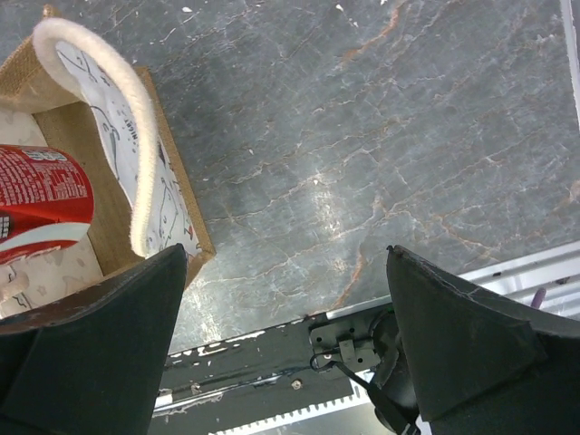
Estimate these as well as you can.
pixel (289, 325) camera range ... 42.1 centimetres.
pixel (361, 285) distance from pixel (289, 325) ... 9.7 centimetres.
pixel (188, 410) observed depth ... 43.0 centimetres.
